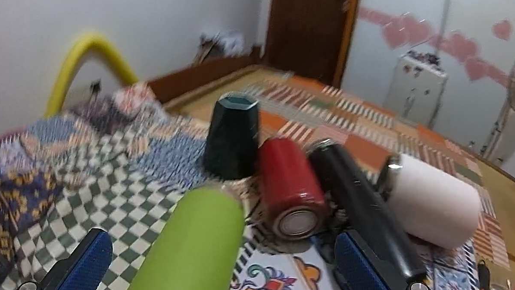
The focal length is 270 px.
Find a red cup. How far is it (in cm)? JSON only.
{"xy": [290, 192], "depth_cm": 22.3}
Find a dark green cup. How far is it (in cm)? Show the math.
Pixel: (233, 143)
Opposite edges: (207, 134), (258, 139)
Span in pixels = sqrt((258 - 207)**2 + (139 - 134)**2) = 51 px
True span ~ 6.1 cm
Depth = focal length * true span / span in pixels = 270 * 6.1 / 51 = 32.3 cm
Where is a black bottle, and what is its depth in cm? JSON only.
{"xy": [363, 205], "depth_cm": 20.9}
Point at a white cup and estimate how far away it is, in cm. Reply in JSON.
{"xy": [437, 205], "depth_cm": 20.8}
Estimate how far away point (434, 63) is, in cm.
127.2
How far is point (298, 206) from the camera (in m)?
0.216
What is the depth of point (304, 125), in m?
0.873
